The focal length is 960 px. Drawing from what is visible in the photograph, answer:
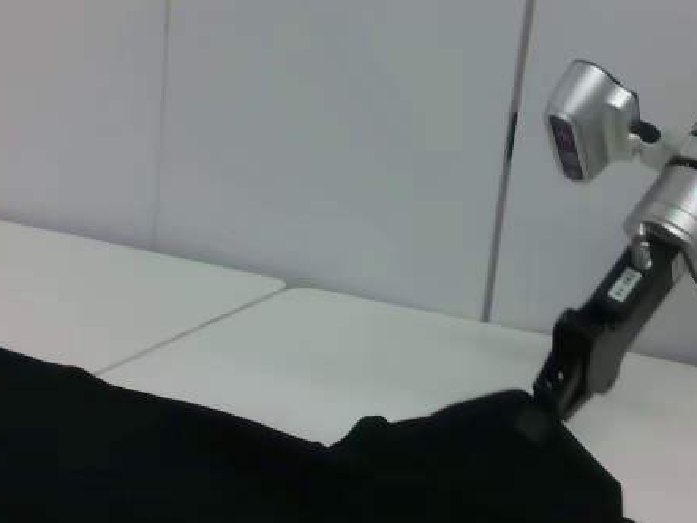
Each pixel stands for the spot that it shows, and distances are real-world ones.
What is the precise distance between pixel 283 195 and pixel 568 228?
0.28 m

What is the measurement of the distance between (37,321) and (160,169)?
0.29 m

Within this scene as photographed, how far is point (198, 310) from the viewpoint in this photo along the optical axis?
852mm

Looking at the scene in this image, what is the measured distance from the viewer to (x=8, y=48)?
1.06m

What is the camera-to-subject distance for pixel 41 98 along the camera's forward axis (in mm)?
1057

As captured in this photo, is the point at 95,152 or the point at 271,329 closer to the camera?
the point at 271,329

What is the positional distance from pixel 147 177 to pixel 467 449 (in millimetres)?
558

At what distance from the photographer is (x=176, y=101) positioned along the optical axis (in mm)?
998

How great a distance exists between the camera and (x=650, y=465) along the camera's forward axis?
63.4 centimetres

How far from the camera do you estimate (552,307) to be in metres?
0.90

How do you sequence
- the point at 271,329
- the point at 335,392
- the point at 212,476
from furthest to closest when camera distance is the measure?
the point at 271,329 → the point at 335,392 → the point at 212,476

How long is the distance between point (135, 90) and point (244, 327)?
1.095 ft

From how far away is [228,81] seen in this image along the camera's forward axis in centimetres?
97.1

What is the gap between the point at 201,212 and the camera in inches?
39.91

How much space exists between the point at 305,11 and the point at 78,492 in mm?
564

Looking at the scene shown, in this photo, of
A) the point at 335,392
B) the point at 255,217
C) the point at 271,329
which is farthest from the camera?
the point at 255,217

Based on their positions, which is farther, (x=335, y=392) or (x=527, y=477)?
(x=335, y=392)

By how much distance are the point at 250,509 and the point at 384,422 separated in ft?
0.50

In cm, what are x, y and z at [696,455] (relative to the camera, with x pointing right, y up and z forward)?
(22.9, -12.8, 66.0)

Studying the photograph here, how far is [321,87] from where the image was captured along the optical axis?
935 millimetres

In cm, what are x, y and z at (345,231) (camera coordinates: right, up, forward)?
(-0.3, 3.0, 95.7)

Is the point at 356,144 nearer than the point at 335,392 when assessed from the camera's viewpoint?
No

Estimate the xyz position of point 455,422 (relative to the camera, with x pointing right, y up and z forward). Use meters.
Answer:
(0.068, -0.103, 0.626)
